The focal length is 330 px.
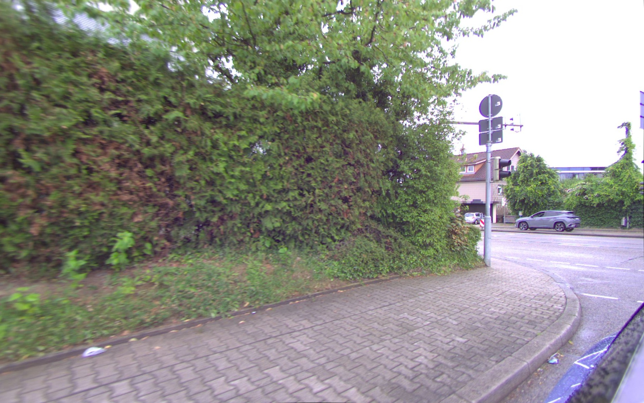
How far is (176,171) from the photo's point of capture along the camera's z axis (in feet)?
13.0

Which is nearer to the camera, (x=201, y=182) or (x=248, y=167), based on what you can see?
(x=201, y=182)

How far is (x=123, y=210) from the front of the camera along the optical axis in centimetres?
365

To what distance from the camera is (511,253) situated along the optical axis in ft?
40.5

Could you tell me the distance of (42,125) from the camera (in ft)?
10.2

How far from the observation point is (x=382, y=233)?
6568 mm

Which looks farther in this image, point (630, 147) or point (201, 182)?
point (630, 147)

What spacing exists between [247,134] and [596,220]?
36.8 meters

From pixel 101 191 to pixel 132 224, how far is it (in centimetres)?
47

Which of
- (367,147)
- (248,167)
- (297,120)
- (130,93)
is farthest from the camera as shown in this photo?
(367,147)

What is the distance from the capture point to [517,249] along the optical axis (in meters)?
13.4

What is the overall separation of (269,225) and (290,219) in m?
0.37

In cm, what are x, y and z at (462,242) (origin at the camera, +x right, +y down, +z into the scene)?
(343, 103, 792)

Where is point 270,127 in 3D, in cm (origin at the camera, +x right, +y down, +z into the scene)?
(-67, -95, 471)

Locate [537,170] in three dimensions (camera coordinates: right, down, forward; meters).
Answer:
(22.59, -2.67, 34.21)

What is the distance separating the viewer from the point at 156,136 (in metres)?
4.28

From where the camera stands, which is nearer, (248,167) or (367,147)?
(248,167)

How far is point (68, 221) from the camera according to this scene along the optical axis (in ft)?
11.1

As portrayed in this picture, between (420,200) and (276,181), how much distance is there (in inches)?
128

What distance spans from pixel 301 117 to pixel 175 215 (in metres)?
2.25

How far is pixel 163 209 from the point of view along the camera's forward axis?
4.04 m

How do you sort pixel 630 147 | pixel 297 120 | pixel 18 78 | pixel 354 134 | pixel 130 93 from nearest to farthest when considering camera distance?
pixel 18 78 → pixel 130 93 → pixel 297 120 → pixel 354 134 → pixel 630 147

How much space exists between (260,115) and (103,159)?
6.62 feet
